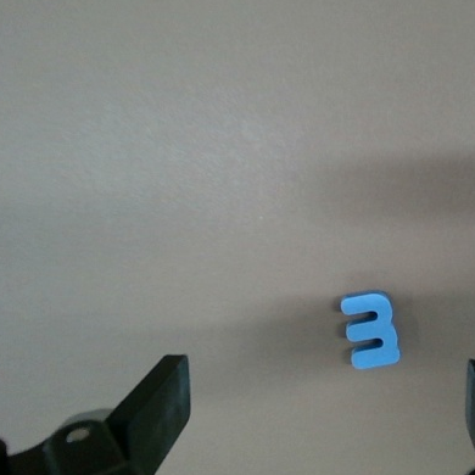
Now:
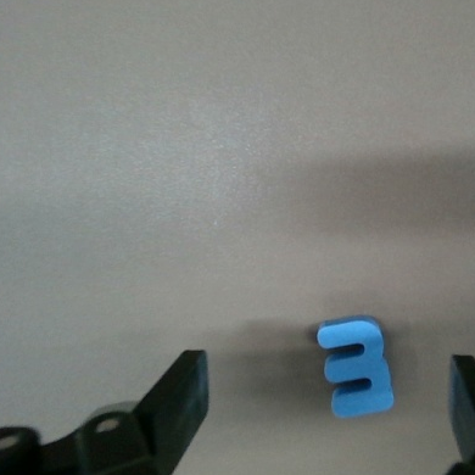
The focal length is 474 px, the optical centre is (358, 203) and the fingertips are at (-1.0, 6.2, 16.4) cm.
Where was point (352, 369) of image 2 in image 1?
[368, 332]
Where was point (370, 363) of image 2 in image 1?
[382, 327]
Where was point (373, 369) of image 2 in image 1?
[384, 331]
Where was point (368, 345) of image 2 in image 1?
[380, 312]
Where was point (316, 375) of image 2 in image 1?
[339, 336]
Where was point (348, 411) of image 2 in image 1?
[364, 364]
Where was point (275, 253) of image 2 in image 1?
[308, 242]
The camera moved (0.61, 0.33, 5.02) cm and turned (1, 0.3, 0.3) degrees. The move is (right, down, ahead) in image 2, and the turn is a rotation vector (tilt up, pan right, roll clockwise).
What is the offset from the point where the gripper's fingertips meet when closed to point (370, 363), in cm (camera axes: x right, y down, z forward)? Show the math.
Match in image 1: (382, 327)
Lens distortion: small
Without the rotation = (382, 327) rotated by (-1, -0.3, -0.3) degrees = (380, 336)
Shift in y = 336 - 363 = -27 px
Pixels from centre = 336 - 203 = 133 px
Depth = (focal length * move down - pixels from centre * move ahead) / shift = (474 * 0.33 - 133 * 5.02) / (-27) = (156.42 - 667.66) / (-27) = -511.24 / (-27) = 18.9 cm
Right of the camera = (x - centre x) * depth / focal length = (370 - 358) * 18.9 / 474 = 0.5 cm
Down from the camera = (y - centre y) * depth / focal length = (363 - 203) * 18.9 / 474 = 6.4 cm
Offset = (right, down, depth) - fingertips = (0.5, 6.4, 18.9) - (-1.0, 6.2, 16.4) = (1.5, 0.2, 2.5) cm
If I closed now, would that point be between the fingertips? no
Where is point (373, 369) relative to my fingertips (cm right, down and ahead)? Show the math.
Match in image 1: (384, 331)
Lens distortion: small
Without the rotation = (384, 331) rotated by (-1, -0.3, -0.3) degrees = (382, 340)
Shift in y = 340 - 369 = -29 px
Pixels from centre = 340 - 203 = 137 px
Depth = (focal length * move down - pixels from centre * move ahead) / shift = (474 * 0.33 - 137 * 5.02) / (-29) = (156.42 - 687.74) / (-29) = -531.32 / (-29) = 18.3 cm
Right of the camera = (x - centre x) * depth / focal length = (373 - 358) * 18.3 / 474 = 0.6 cm
Down from the camera = (y - centre y) * depth / focal length = (369 - 203) * 18.3 / 474 = 6.4 cm
Offset = (right, down, depth) - fingertips = (0.6, 6.4, 18.3) - (-1.0, 6.2, 16.4) = (1.6, 0.2, 1.9) cm
If I closed now, would that point be between the fingertips? no
